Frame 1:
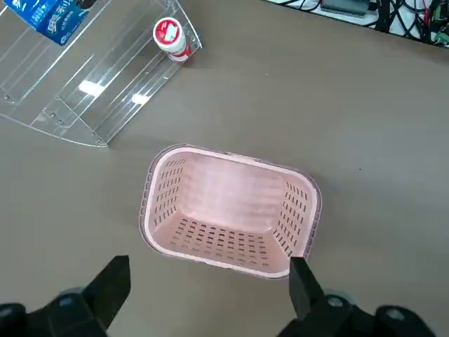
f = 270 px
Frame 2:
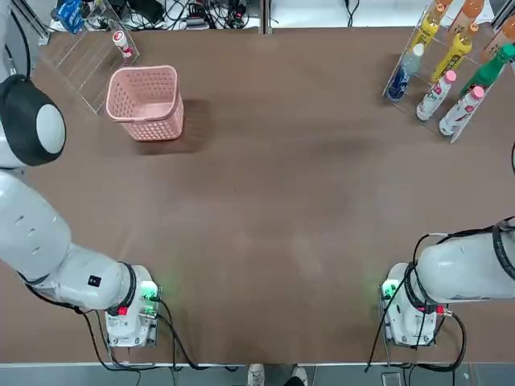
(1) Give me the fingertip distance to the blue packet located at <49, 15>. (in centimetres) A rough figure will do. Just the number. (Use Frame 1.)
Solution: 40
